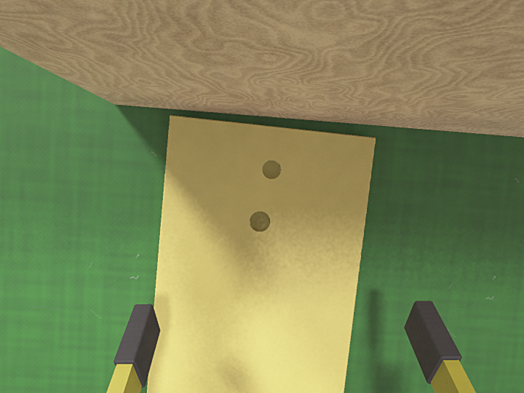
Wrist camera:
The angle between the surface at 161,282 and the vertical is 90 deg.
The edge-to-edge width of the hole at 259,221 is 1.1 centimeters.
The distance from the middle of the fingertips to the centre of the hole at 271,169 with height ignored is 5.8 centimeters.
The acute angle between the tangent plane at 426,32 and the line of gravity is 0 deg.
